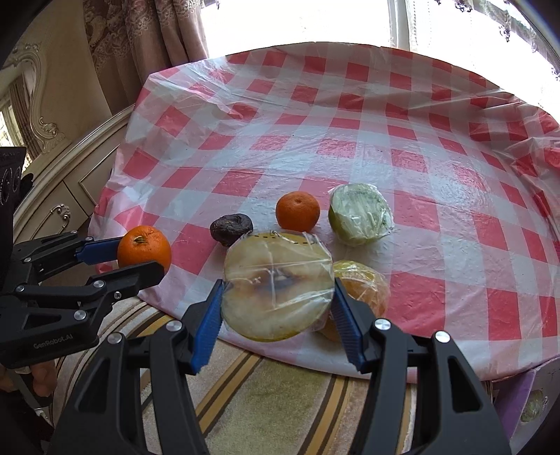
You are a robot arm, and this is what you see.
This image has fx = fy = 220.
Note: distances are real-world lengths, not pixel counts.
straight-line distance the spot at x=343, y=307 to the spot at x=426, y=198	20.8 cm
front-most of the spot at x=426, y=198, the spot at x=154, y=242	the spot at x=154, y=242
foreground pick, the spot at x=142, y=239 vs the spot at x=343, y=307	the spot at x=343, y=307
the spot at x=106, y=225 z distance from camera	22.8 cm
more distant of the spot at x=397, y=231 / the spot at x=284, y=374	the spot at x=397, y=231
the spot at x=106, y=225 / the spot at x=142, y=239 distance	17.7 cm
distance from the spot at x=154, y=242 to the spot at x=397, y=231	21.4 cm
